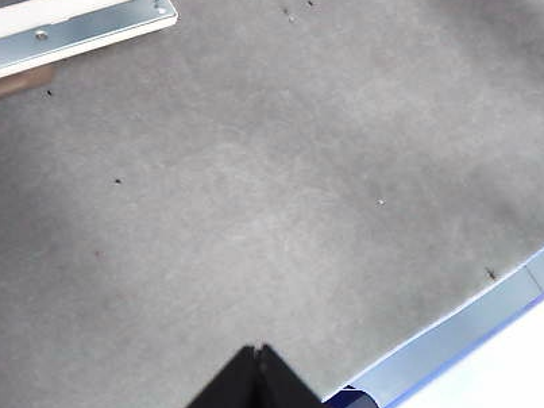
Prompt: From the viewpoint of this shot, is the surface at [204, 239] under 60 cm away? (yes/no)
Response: Yes.

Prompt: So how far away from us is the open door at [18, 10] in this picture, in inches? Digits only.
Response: 14.4

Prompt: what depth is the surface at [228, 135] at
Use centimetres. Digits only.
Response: 42.3

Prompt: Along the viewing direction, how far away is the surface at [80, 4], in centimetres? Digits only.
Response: 37.6

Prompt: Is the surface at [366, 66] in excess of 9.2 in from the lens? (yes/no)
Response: Yes.

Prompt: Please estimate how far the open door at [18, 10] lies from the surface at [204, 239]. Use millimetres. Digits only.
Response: 174

